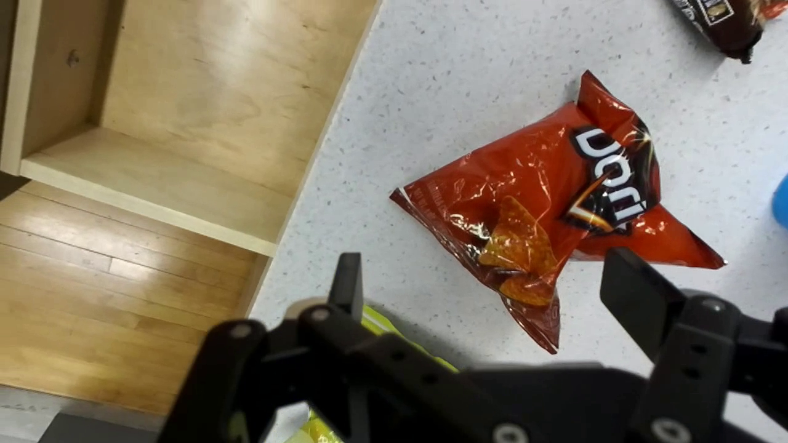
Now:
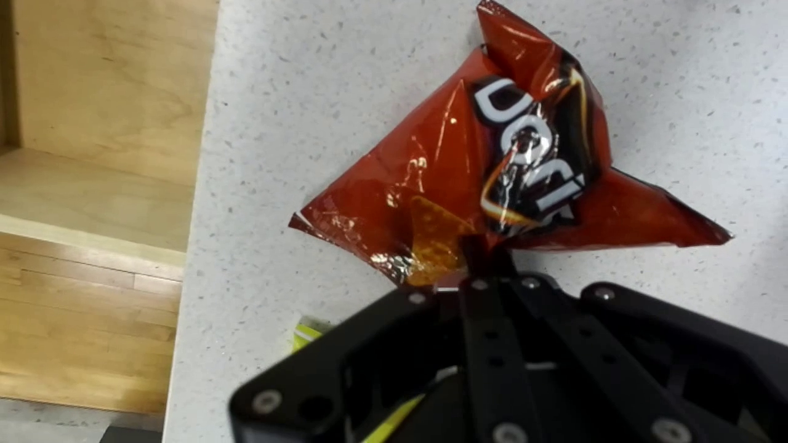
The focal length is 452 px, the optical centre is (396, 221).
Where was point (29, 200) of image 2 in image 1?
[122, 174]
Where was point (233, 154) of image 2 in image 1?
[341, 158]
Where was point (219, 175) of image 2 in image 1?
[326, 173]
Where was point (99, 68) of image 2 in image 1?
[188, 67]
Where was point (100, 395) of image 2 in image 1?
[54, 379]
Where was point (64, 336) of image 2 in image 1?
[26, 315]
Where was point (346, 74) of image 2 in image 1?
[444, 109]
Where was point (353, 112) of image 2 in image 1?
[442, 138]
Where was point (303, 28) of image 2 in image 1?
[419, 71]
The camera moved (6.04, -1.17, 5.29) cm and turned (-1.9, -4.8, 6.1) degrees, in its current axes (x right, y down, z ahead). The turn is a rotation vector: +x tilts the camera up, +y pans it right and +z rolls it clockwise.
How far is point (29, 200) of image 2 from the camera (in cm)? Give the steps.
Same point in image 1: (122, 174)
Lens distortion: small
Corrected for the turn = (122, 174) rotated by (1.9, 4.8, -6.1) degrees = (167, 188)
Disparity in x = 167 - 29 = 138 px
Pixels from centre = 167 - 396 = -229 px
Depth = (focal length × move right - pixels from centre × move ahead) / disparity = (452 × 6.04 - (-229) × 5.29) / 138 = (2730.08 - (-1211.41)) / 138 = 3941.49 / 138 = 28.6 cm
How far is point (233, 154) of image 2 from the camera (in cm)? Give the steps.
Same point in image 1: (341, 158)
Lens distortion: small
Corrected for the turn = (341, 158) rotated by (1.9, 4.8, -6.1) degrees = (372, 147)
Disparity in x = 372 - 233 = 139 px
Pixels from centre = 372 - 396 = -24 px
Depth = (focal length × move right - pixels from centre × move ahead) / disparity = (452 × 6.04 - (-24) × 5.29) / 139 = (2730.08 - (-126.96)) / 139 = 2857.04 / 139 = 20.6 cm
